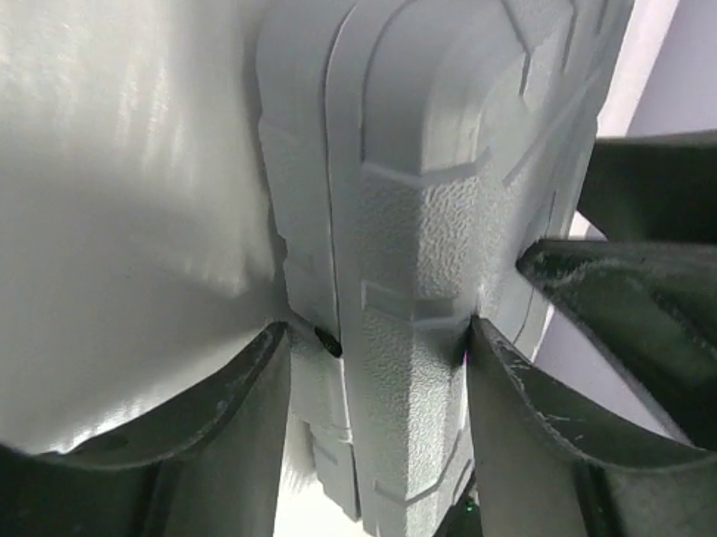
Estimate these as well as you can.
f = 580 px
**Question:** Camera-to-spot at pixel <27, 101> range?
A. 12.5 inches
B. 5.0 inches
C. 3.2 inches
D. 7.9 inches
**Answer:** C

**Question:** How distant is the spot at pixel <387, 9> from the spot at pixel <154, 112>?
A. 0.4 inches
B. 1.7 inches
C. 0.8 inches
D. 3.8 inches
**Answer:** B

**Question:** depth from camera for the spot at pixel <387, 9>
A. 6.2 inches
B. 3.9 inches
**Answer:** B

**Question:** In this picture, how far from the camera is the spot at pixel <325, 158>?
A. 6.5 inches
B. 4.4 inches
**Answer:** B

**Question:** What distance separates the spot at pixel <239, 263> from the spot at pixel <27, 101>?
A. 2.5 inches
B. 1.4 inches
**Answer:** A

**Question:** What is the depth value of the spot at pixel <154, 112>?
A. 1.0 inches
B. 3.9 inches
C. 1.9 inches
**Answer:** B

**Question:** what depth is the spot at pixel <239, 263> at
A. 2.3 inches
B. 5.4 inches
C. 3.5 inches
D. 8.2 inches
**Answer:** B

